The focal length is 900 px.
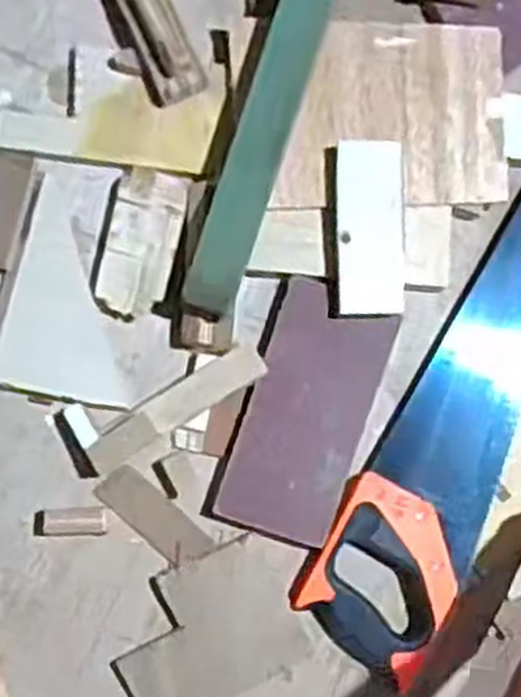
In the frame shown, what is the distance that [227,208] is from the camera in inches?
26.96

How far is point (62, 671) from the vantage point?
0.672 m

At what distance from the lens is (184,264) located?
0.697 meters

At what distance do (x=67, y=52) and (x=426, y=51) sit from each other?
26.7 centimetres

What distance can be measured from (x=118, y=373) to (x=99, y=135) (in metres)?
0.173

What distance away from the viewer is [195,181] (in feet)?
2.349

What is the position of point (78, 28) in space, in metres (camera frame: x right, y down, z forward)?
(-0.129, -0.225, 0.726)

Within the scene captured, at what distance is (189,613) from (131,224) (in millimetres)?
298

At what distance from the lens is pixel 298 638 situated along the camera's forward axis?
2.247 ft

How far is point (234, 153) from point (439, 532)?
0.319 metres

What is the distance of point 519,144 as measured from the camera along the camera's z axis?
2.405ft

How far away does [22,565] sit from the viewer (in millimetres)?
683

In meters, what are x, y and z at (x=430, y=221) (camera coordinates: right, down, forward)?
(0.131, -0.093, 0.713)

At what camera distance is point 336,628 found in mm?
683

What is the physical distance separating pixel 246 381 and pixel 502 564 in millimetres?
251

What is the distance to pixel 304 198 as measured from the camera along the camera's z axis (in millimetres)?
707

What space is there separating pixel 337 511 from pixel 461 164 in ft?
0.930

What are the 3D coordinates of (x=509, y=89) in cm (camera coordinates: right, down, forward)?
(20.1, -20.0, 75.7)
